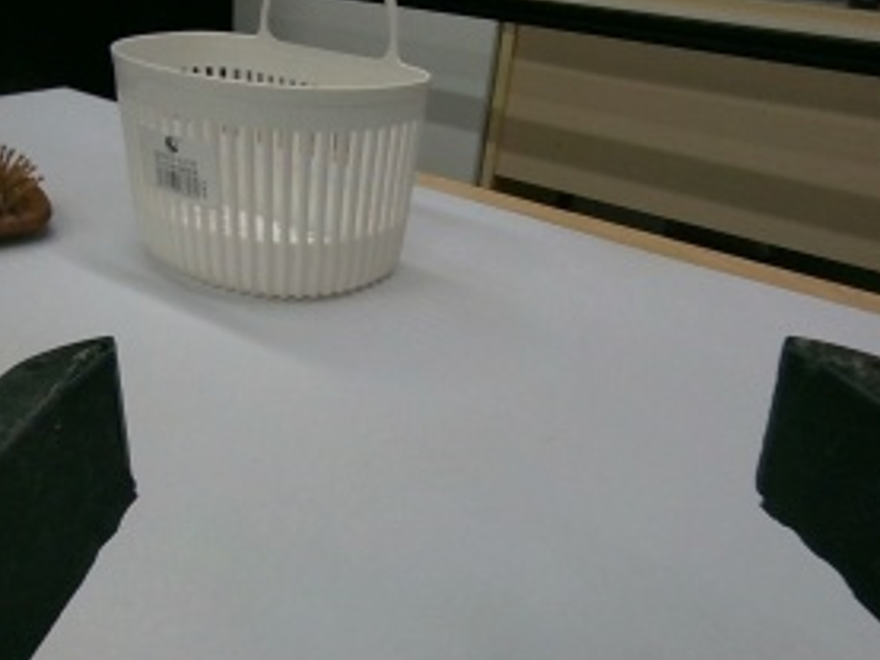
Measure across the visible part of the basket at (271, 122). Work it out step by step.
Real size ≈ 13.9 cm
Edges: (128, 145), (423, 102)
Apparent size = sqrt((423 - 128)^2 + (145 - 102)^2) = 298 px
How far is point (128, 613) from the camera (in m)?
0.18
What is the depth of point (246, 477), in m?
0.22
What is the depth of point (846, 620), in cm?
19.3
